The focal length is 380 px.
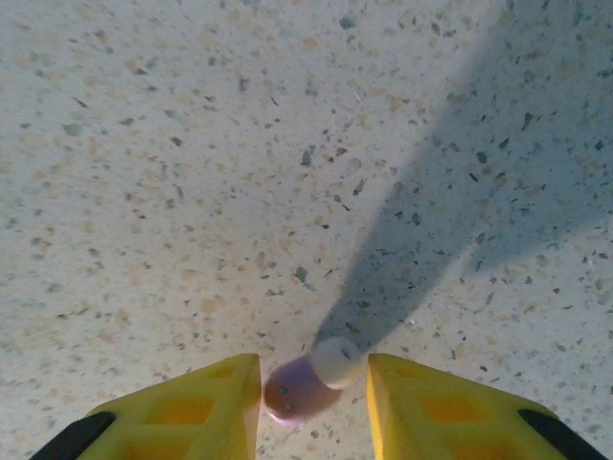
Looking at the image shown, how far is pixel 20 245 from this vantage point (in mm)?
100

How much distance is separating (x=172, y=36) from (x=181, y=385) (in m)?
0.085

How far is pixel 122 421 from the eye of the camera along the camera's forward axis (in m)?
0.061

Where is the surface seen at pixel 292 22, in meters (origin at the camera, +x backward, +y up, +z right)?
(-0.097, 0.055, -0.004)

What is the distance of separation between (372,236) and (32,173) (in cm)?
9.3

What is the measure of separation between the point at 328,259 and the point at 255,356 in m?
0.032

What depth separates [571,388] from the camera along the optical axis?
10.9 centimetres

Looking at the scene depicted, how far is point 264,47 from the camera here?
0.098 meters

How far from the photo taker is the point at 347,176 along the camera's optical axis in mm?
102

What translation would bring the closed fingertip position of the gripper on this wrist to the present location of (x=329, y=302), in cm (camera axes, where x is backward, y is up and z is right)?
(-1.2, 1.6, 0.4)

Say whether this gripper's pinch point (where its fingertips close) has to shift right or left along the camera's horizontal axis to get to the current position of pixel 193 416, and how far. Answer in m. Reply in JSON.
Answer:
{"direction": "left", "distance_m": 0.023}

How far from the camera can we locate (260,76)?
98mm

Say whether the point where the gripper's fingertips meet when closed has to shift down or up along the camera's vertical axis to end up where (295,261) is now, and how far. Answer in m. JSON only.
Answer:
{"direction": "up", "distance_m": 0.027}

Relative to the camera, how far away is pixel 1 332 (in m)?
0.102

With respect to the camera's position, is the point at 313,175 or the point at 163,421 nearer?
the point at 163,421

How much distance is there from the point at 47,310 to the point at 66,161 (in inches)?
1.63

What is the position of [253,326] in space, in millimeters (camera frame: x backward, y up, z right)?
(-105, -26, -15)

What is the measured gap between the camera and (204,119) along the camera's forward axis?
0.099 m

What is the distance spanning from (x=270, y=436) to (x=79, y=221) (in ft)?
0.264

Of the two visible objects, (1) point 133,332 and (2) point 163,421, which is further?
(1) point 133,332

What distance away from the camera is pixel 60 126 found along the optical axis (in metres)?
0.098

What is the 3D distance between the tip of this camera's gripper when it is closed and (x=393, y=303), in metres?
0.030

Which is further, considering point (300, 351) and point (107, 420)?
point (300, 351)

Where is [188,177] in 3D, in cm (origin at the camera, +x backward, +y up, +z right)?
(-10.0, 1.5, -3.2)

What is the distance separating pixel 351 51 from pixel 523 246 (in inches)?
2.82
